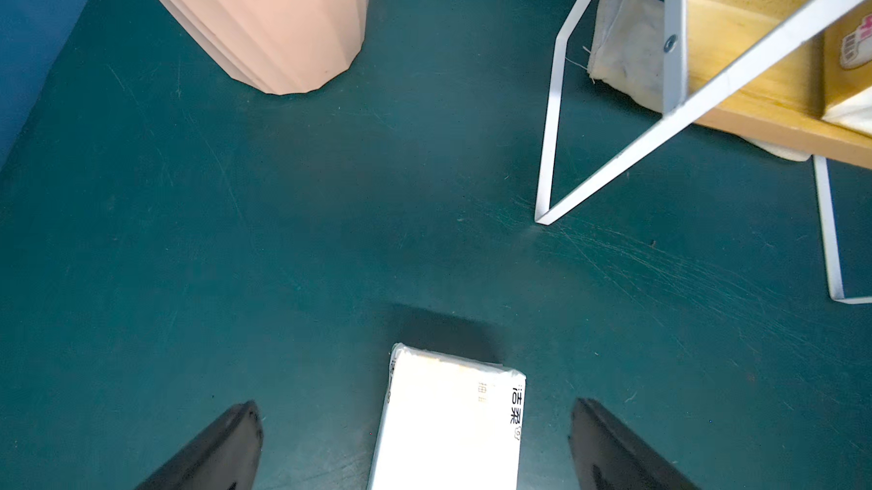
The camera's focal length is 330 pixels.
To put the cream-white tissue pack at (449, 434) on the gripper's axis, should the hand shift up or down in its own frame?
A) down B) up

A)

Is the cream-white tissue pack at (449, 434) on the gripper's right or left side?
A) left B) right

B)

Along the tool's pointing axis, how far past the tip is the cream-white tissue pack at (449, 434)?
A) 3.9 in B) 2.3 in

B)

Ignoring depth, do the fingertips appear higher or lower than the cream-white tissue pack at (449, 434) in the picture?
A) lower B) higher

B)

